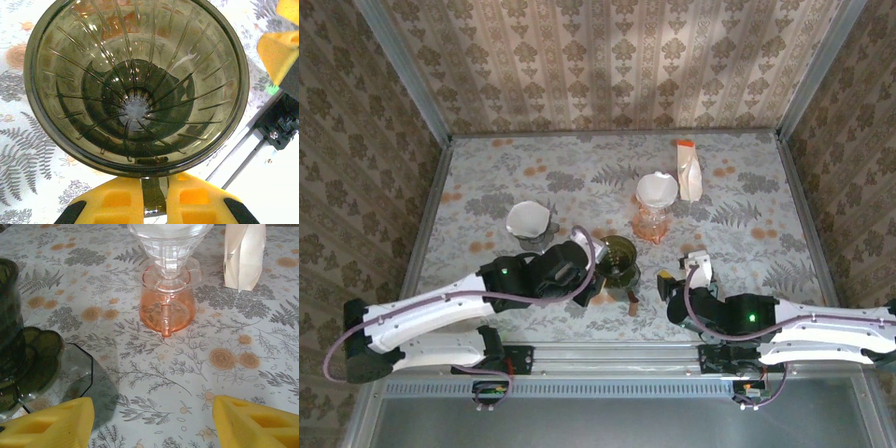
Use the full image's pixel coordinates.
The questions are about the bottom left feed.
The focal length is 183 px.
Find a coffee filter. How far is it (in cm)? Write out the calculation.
Pixel: (243, 251)
Edge pixels: (224, 256), (262, 258)
Apparent size = √((262 - 224)² + (258 - 256)²) = 38 px
Physical size ≈ 6.7 cm
Depth = focal length × physical size / apparent size = 183 × 6.7 / 38 = 32.3 cm
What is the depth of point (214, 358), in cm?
29.0
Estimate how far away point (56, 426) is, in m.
0.064
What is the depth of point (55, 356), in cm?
15.9
